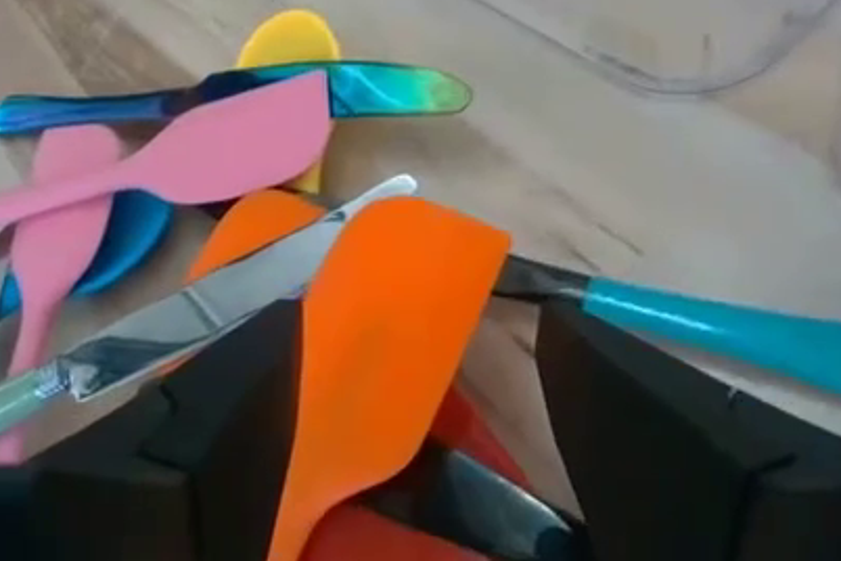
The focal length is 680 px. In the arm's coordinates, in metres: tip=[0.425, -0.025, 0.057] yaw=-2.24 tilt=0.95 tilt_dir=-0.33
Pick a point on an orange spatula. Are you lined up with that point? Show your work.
Orange spatula: at (390, 335)
Where the gripper would land if lowered straight down: (522, 417)
Error right in the picture ~ -0.018 m
Error up in the picture ~ 0.011 m
Picture right, in the arm's axes = (cos(yaw), sin(yaw)) = (cos(-2.24), sin(-2.24)) = (-0.620, -0.784)
Picture up, in the arm's axes = (-sin(yaw), cos(yaw)) = (0.784, -0.620)
Move = error right * picture right + error up * picture up = -0.018 * (-0.620, -0.784) + 0.011 * (0.784, -0.620) = (0.020, 0.007) m
Target = tip + move = (0.425, -0.025) + (0.020, 0.007) = (0.445, -0.018) m
Distance to move = sqrt(0.020**2 + 0.007**2) = 0.021 m
Lined up (within 0.02 m)? 0.021 >= 0.02, so no
